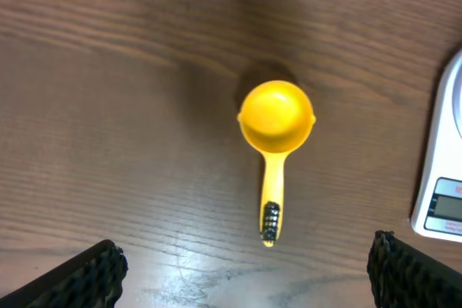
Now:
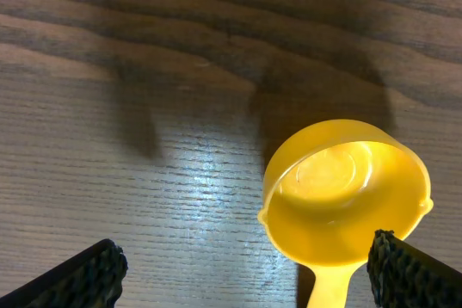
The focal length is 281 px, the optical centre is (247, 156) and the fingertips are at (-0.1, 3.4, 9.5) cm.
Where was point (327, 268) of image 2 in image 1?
[271, 156]
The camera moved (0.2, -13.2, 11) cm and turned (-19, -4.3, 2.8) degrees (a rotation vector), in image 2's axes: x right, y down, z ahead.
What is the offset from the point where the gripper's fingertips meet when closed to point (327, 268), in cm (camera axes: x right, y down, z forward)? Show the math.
In image 1: (271, 156)
Lens distortion: small
With the camera's turn undone = (271, 156) rotated by (19, 4.3, -2.8) degrees = (292, 57)
Disparity in y = 57 - 268 = -211 px
Pixels from centre = 57 - 156 = -99 px
Depth = (focal length * move down - pixels from centre * move ahead) / disparity = (281 * (-13.2) - (-99) * 11) / (-211) = (-3709.2 - (-1089)) / (-211) = -2620.2 / (-211) = 12.4 cm
Right of the camera = (x - centre x) * depth / focal length = (327 - 247) * 12.4 / 281 = 3.5 cm
Down from the camera = (y - centre y) * depth / focal length = (268 - 156) * 12.4 / 281 = 4.9 cm
From the fingertips = (right, down, depth) - fingertips = (3.5, 4.9, 12.4) - (-0.1, 3.4, 9.5) = (3.6, 1.5, 2.9) cm
Would closing now pinch that exact spot? no
